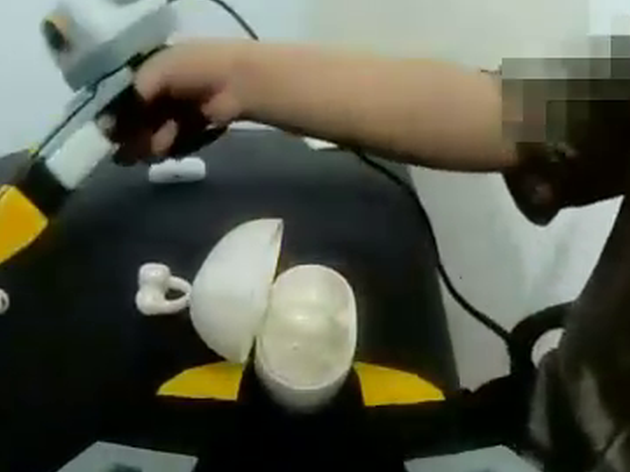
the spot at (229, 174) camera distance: 39.4 cm
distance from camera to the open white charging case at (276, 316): 11.0 cm
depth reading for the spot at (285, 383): 9.6 cm
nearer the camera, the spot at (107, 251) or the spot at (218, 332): The spot at (218, 332)
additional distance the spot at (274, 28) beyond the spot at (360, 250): 43.2 cm
